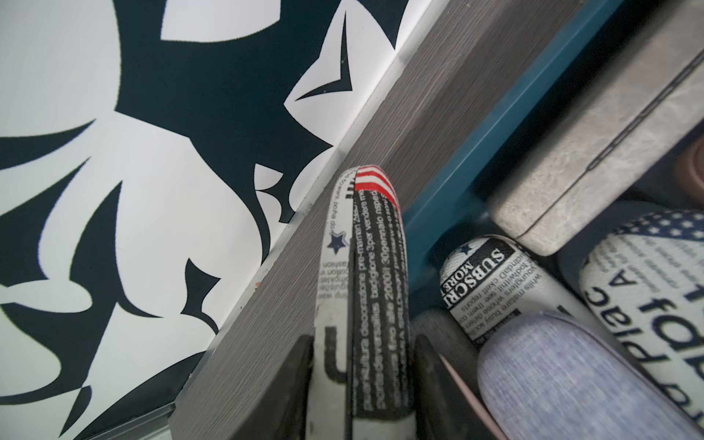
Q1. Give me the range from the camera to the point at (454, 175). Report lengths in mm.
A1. 141 millimetres

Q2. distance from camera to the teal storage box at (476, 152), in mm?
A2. 139 millimetres

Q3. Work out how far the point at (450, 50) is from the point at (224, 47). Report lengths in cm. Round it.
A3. 19 centimetres

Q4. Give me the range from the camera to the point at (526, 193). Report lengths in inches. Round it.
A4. 5 inches

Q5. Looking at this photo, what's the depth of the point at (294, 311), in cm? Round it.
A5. 29 centimetres

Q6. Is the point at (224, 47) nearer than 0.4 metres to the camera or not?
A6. Yep

